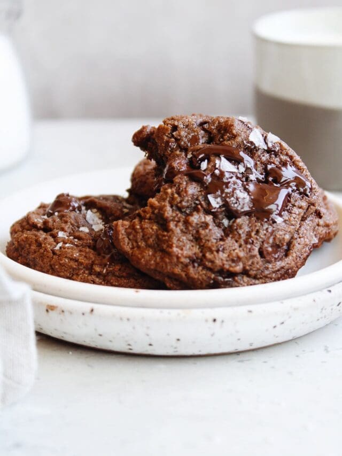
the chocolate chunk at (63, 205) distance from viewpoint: 39.7 centimetres
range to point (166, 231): 35.2 centimetres
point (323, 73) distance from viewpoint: 51.6 centimetres
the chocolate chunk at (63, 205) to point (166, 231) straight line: 6.6 centimetres
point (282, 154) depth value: 37.8 centimetres
